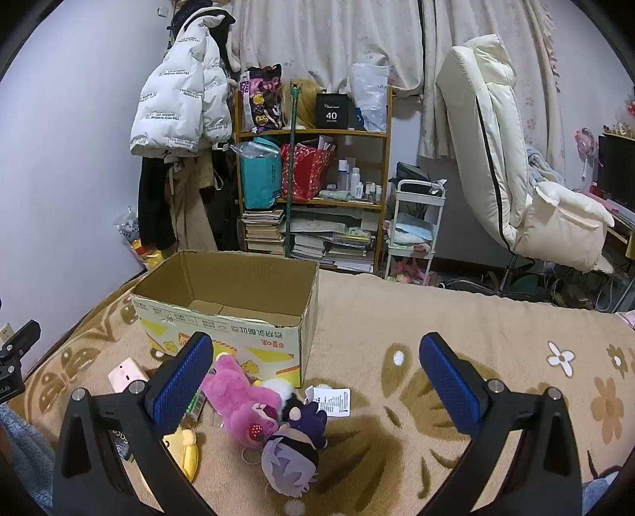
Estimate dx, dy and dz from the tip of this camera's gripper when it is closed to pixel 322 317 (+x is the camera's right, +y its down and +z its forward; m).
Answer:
(0.009, 0.058, 0.287)

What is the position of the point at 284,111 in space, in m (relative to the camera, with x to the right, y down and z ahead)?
(-0.148, -0.702, 0.971)

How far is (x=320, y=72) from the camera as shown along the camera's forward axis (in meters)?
0.96

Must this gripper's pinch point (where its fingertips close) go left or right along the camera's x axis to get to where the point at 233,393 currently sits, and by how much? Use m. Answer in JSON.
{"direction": "left", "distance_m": 0.087}

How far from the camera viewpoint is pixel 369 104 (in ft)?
2.82

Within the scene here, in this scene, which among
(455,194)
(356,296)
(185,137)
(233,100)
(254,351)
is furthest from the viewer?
(455,194)

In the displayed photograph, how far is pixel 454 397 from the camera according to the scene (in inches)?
2.65

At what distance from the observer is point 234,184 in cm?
120.1

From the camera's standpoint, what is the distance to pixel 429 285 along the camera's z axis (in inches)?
48.49

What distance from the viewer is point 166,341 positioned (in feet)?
0.95

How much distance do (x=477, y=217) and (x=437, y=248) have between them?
0.56m

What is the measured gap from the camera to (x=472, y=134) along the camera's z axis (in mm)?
604

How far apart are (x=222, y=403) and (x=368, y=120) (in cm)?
106.1

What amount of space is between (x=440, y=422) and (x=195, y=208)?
1218 millimetres

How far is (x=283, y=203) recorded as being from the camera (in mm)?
1144

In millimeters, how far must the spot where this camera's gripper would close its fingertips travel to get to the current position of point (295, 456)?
141

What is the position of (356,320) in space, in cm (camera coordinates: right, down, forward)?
(6.9, 10.0, 41.0)

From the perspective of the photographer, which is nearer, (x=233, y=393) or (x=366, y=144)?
(x=233, y=393)

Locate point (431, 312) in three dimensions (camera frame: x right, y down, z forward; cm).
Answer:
(21.8, 9.5, 42.5)

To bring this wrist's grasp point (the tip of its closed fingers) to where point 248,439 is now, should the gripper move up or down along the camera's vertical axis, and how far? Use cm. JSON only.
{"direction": "down", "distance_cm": 13.3}

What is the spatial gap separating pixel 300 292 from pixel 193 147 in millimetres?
778

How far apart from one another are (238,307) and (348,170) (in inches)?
35.22

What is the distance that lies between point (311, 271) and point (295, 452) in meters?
0.25

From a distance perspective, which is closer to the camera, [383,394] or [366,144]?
[383,394]

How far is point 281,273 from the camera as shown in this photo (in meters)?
0.37

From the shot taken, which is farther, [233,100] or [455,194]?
[455,194]

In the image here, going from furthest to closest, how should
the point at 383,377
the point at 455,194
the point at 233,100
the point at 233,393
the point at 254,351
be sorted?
the point at 455,194, the point at 233,100, the point at 383,377, the point at 254,351, the point at 233,393
